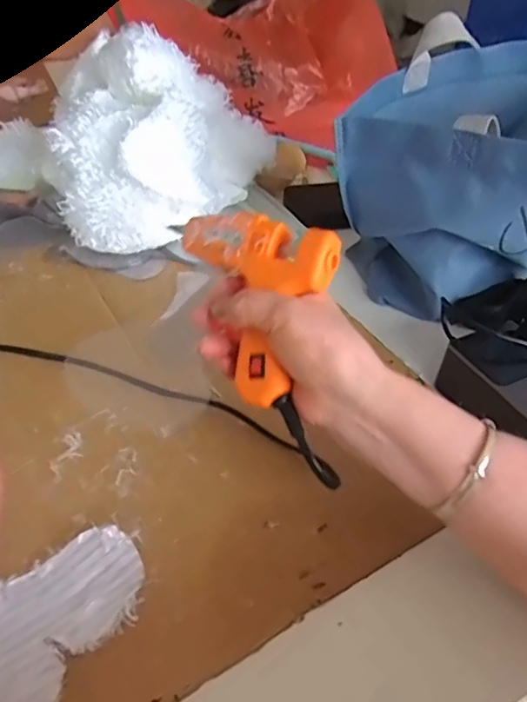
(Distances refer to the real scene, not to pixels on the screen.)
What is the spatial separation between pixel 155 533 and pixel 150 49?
507 millimetres

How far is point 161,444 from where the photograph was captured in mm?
392

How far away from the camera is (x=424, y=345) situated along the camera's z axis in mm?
552

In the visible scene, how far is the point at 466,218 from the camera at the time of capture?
417 millimetres

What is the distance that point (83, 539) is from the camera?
0.325 m

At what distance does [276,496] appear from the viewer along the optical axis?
14.39 inches

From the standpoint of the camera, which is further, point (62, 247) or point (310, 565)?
point (62, 247)

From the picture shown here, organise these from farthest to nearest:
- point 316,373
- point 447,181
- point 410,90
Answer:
point 410,90 > point 447,181 > point 316,373

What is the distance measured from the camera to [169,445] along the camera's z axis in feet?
1.283

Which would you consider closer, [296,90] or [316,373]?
[316,373]

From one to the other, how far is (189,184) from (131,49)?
0.167 meters

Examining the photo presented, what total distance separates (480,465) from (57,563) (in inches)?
9.65

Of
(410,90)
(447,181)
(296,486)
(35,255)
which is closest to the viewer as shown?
(296,486)

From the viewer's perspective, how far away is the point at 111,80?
614 millimetres

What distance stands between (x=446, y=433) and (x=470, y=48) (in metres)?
0.351

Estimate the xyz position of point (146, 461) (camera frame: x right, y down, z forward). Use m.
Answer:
(-0.082, 0.077, 0.380)

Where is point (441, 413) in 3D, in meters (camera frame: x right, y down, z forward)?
(0.098, 0.035, 0.299)

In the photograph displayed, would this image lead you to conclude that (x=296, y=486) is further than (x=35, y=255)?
No

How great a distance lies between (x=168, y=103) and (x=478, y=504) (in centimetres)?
47.6

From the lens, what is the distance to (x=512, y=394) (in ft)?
1.265

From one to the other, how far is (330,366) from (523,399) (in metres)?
0.166

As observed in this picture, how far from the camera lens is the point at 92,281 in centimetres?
54.1

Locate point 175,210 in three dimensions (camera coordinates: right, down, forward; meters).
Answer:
(-0.089, -0.141, 0.546)
